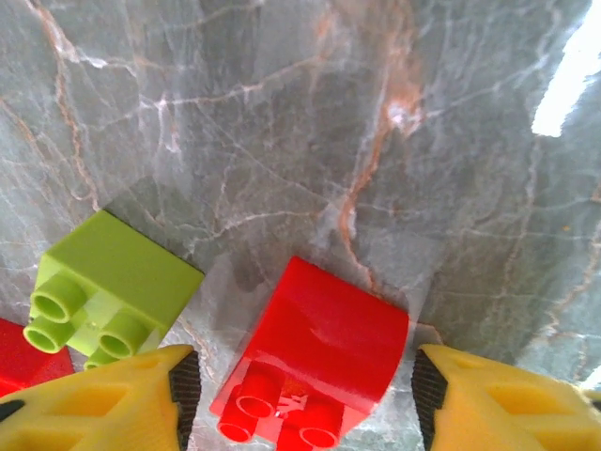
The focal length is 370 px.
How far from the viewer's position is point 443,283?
80mm

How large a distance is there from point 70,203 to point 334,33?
79 mm

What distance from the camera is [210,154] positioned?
7.6 cm

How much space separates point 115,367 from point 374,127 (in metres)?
0.07

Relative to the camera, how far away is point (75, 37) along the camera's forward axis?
6.9 centimetres

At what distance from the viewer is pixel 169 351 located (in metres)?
0.08

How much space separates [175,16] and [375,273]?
6.4cm

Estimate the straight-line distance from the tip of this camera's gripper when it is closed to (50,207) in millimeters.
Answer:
79

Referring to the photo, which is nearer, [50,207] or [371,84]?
[371,84]

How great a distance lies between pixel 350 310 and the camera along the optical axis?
0.270 ft

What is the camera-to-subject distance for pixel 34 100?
0.260 feet

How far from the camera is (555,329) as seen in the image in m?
0.08

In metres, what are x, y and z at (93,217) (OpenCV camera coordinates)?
(-0.052, -0.001, 0.089)

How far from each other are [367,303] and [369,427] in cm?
5.9

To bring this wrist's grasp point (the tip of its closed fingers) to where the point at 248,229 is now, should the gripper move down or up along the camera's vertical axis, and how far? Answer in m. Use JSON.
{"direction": "up", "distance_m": 0.034}

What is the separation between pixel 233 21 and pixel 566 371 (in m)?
0.10

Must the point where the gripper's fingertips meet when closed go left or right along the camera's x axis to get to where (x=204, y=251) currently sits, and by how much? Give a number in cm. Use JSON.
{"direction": "left", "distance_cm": 2.5}

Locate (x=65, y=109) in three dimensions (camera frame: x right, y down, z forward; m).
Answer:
(-0.052, -0.024, 0.079)

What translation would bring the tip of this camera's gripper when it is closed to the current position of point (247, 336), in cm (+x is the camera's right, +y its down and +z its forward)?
(-1.7, -0.2, 1.2)

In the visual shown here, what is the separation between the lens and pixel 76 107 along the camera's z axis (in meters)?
0.08

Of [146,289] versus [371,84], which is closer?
[371,84]

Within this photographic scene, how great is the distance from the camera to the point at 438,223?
0.236 feet

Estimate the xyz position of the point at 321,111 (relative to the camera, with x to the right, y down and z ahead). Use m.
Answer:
(0.003, -0.020, 0.066)
